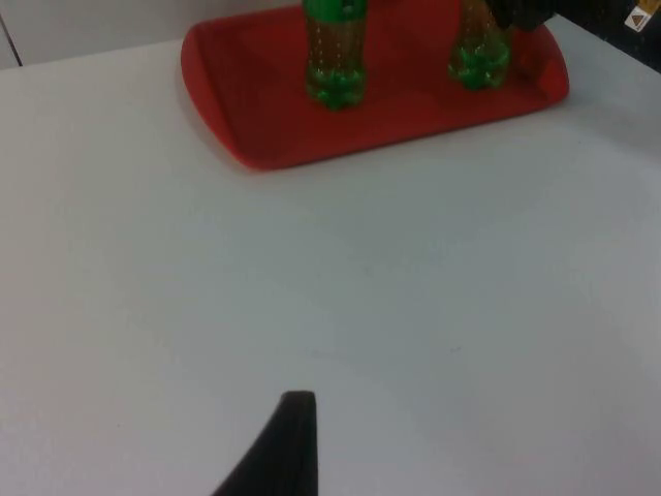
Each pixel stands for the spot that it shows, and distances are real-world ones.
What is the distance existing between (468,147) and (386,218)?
126mm

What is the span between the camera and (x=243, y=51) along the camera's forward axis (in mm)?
699

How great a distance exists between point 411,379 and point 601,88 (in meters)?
0.415

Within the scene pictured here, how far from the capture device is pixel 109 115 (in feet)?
2.077

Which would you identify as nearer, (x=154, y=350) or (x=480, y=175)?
(x=154, y=350)

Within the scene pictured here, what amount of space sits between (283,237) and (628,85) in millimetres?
417

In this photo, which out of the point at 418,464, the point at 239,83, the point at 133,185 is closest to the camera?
the point at 418,464

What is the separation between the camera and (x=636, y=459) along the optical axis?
0.412 m

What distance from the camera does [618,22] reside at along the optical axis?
0.518 m

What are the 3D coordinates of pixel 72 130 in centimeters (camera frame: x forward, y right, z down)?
(61.7, -25.3, -12.4)

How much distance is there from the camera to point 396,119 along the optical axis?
2.060ft

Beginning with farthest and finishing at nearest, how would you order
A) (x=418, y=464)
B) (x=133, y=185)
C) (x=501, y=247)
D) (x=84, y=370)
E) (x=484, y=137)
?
(x=484, y=137), (x=133, y=185), (x=501, y=247), (x=84, y=370), (x=418, y=464)

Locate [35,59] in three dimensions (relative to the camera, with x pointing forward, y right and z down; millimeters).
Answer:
(678, -317, -212)

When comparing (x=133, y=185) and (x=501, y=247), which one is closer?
(x=501, y=247)

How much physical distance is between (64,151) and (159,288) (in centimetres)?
19.7

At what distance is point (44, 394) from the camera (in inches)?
17.17

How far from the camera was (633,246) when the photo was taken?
53.0cm

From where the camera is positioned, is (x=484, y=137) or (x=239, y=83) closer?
(x=484, y=137)

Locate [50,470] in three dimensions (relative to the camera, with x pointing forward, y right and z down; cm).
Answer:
(40.2, -17.9, 13.3)

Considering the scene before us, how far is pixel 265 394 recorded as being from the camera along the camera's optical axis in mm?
438

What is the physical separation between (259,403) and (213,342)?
6.1 cm

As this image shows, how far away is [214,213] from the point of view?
0.549m

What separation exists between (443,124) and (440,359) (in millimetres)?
260
